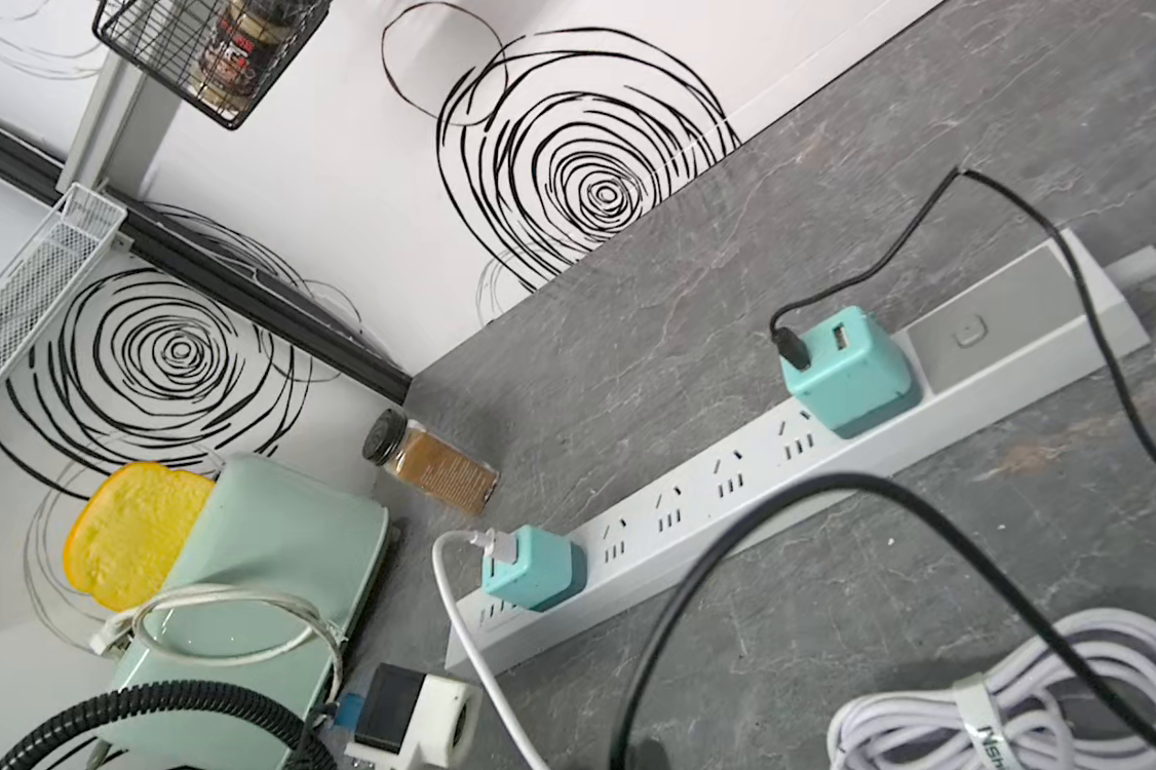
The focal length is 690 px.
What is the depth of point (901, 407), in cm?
31.2
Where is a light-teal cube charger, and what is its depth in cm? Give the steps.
Pixel: (858, 386)
Edges: (818, 324), (877, 424)
Size in pixels = √((877 − 818)² + (424 − 324)²) = 116 px
Actual size ≈ 5.1 cm
Depth = focal length × actual size ÷ size in pixels = 690 × 5.1 ÷ 116 = 30.3 cm
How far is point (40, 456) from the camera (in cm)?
68.8
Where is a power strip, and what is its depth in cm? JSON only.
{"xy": [1002, 347], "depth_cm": 29.6}
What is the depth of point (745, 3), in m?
0.58
